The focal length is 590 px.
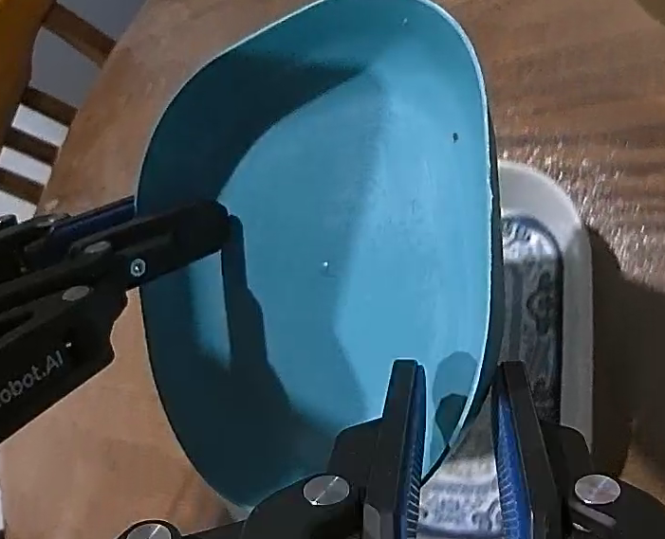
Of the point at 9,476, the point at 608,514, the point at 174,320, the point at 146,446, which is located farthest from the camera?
the point at 9,476

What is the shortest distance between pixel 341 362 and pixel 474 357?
0.148 feet

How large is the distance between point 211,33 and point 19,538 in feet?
1.385

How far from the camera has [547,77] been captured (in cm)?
24.6

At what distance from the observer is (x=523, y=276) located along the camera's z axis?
0.204 metres

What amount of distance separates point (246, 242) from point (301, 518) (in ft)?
0.380

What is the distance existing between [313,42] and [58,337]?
4.08 inches

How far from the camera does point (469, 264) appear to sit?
0.128 meters

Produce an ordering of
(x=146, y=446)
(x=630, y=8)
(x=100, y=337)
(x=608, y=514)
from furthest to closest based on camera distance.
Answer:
(x=146, y=446), (x=630, y=8), (x=100, y=337), (x=608, y=514)

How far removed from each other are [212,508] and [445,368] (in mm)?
178

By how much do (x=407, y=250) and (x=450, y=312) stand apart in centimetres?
2.2

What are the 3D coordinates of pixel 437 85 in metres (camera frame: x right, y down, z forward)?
(0.026, -0.047, 0.141)

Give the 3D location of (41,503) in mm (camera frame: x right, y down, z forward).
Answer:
(-205, 158, 341)

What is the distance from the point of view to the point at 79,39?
2.301 feet

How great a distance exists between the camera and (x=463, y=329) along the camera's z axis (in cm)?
12.7

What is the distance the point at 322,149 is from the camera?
167 millimetres

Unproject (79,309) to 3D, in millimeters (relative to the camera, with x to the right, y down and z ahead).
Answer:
(-56, 9, 121)

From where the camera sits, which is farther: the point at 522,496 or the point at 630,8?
the point at 630,8

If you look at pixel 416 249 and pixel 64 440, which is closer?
pixel 416 249

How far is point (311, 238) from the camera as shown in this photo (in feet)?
0.548

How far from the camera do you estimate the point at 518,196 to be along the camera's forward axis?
0.208 m

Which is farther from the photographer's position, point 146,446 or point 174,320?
point 146,446

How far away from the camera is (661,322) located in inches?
6.94
